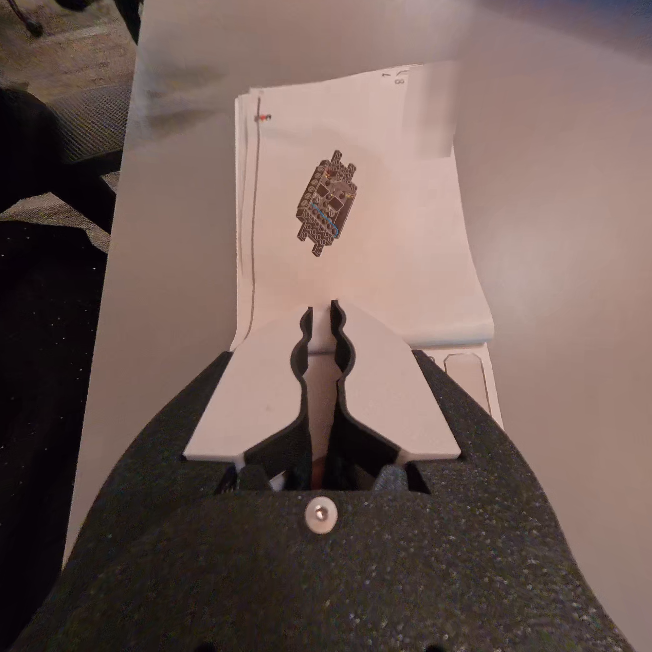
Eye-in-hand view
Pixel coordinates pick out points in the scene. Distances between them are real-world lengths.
direct distance the spot at pixel <392, 392>–the spot at pixel <239, 132> = 199 mm
the spot at pixel <297, 147> depth value = 175 mm
proximity winner the spot at pixel <337, 242> vs the spot at pixel <239, 132> = the spot at pixel <337, 242>
